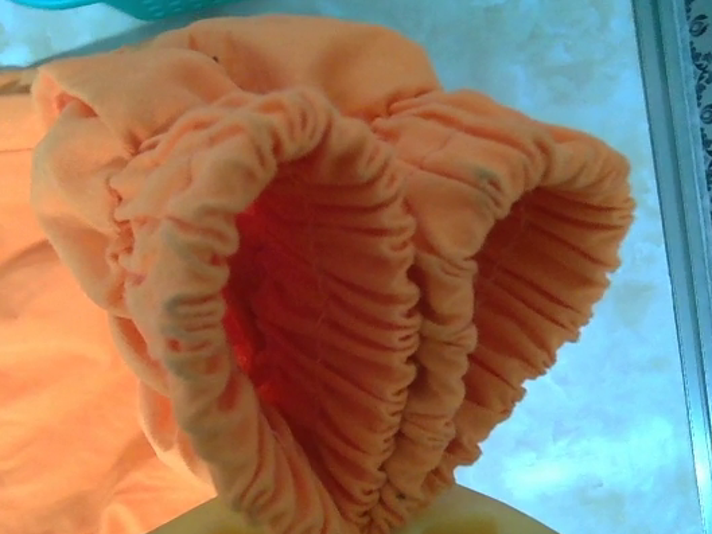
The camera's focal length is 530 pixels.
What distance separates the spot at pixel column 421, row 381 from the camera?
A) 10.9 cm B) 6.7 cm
B
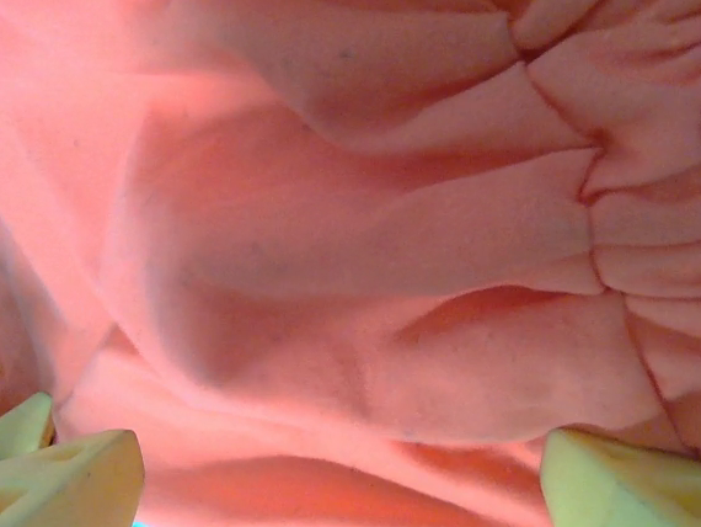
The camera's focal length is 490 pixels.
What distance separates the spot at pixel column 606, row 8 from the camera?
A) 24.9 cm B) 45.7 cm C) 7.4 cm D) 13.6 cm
C
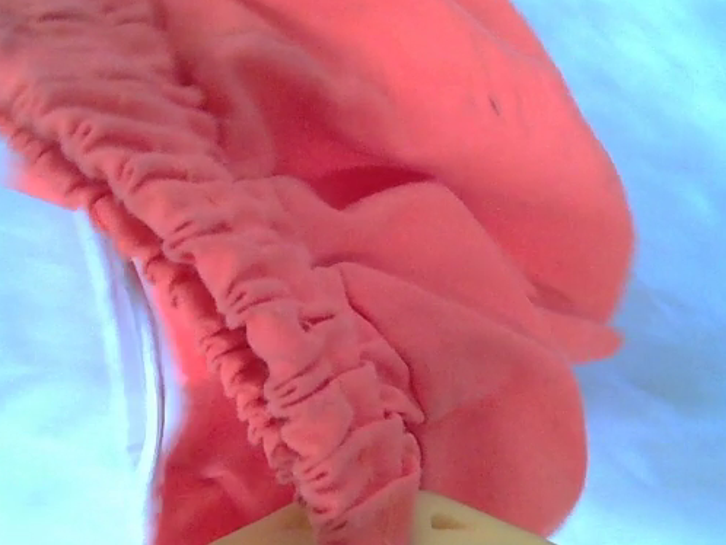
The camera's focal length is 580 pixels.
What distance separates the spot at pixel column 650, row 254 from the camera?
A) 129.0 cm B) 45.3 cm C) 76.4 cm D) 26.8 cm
D
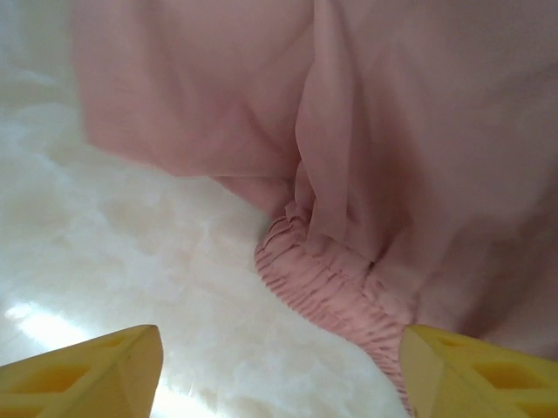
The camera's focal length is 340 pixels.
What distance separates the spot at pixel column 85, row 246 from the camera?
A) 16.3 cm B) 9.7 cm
A
